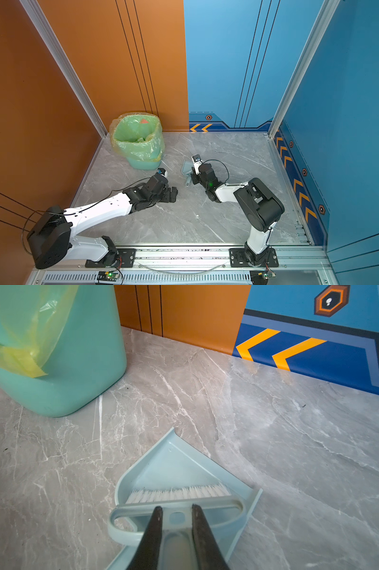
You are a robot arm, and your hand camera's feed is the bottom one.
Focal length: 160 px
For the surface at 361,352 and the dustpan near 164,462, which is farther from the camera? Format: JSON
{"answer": "surface at 361,352"}
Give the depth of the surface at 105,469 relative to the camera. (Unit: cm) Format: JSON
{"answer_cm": 19.3}
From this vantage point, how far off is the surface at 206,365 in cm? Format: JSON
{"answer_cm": 34.2}
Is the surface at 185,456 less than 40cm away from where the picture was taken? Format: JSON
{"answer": true}
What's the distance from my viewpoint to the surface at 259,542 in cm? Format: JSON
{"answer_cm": 16.6}
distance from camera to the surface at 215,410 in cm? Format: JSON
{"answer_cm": 26.7}
